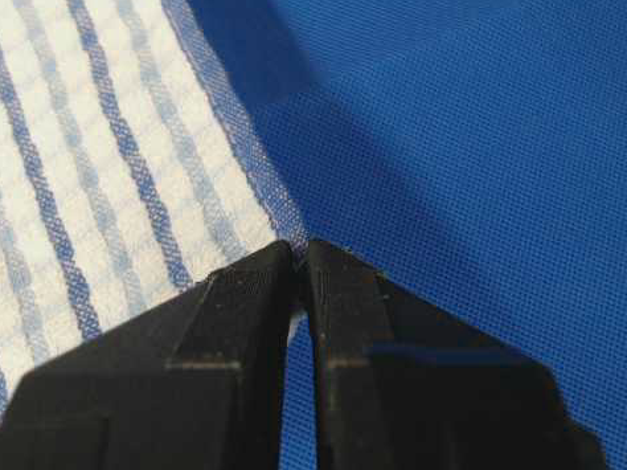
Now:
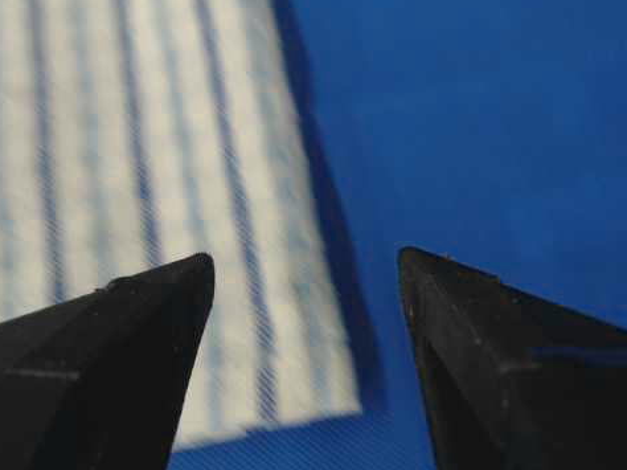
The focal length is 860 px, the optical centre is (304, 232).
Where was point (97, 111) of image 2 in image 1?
out of view
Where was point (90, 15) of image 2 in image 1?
out of view
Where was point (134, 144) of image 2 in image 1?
out of view
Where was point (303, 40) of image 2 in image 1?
out of view
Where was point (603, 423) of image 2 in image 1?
on the gripper
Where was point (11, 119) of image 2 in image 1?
out of view
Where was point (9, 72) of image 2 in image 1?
out of view
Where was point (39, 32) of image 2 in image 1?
out of view
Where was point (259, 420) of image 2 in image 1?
out of view
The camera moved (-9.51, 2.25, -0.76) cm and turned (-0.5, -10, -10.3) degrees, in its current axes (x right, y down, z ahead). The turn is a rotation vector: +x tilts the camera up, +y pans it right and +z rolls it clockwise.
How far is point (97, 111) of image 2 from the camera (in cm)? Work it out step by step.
Same point in image 1: out of view, so can't triangulate
Depth ~ 25.6 cm
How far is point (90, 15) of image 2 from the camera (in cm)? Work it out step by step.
Same point in image 1: out of view, so can't triangulate
Depth ~ 26.7 cm
